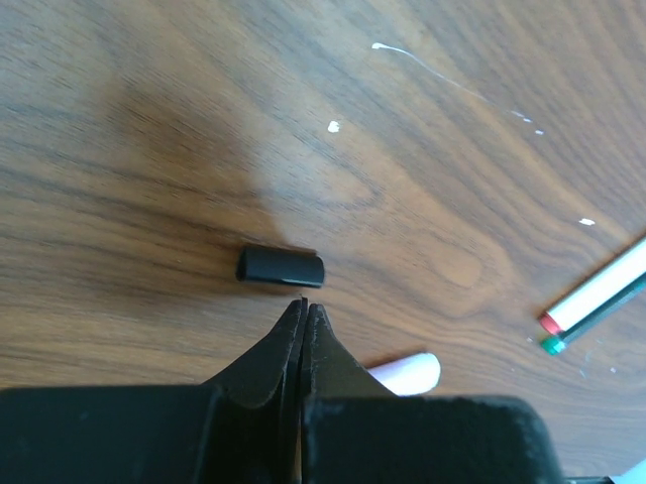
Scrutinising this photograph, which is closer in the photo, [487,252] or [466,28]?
[466,28]

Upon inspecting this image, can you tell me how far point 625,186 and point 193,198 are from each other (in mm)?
200

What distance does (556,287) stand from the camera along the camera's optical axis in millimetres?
223

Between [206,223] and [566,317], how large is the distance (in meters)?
0.211

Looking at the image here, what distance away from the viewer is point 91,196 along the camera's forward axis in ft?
0.360

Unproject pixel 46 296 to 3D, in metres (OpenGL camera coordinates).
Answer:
(-0.089, -0.016, -0.122)

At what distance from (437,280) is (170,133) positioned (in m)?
0.129

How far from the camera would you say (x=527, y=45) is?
0.129 metres

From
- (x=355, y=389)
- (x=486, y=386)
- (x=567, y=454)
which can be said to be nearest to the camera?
(x=355, y=389)

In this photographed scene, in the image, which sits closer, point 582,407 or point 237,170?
point 237,170

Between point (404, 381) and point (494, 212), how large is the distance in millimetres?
95

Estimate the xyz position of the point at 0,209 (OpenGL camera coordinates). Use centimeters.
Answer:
(-8.8, 1.0, -10.4)

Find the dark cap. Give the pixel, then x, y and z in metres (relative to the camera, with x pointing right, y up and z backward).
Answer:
[281,266], at (-0.017, -0.007, -0.137)

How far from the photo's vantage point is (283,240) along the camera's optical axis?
0.140 m

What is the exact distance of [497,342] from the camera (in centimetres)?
23.6

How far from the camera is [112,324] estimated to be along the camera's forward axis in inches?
5.36

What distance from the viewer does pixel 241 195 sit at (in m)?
0.125

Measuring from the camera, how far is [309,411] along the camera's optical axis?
0.033 m
